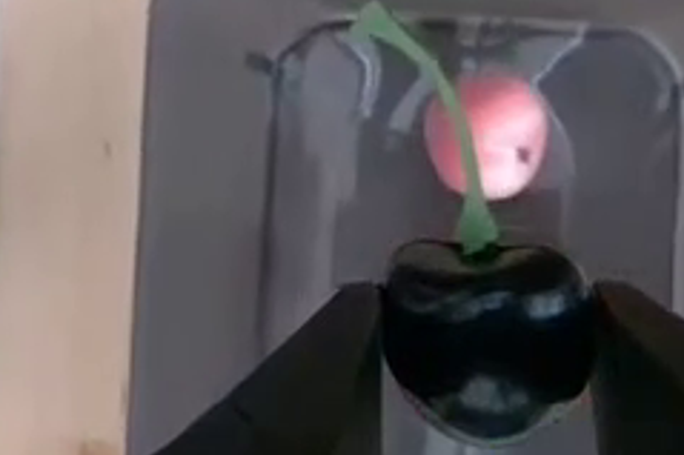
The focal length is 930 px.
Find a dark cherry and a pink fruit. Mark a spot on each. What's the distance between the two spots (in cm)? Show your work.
Dark cherry: at (490, 310), depth ≈ 9.8 cm
Pink fruit: at (510, 118), depth ≈ 24.1 cm
Difference across the image ≈ 3.2 cm
Depth difference = 24.1 - 9.8 = 14.3 cm
Distance = √(difference across the image² + depth difference²) = √(3.2² + 14.3²) = 14.7 cm
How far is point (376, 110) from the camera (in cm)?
27.3
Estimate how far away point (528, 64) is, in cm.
27.0
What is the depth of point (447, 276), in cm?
10.1
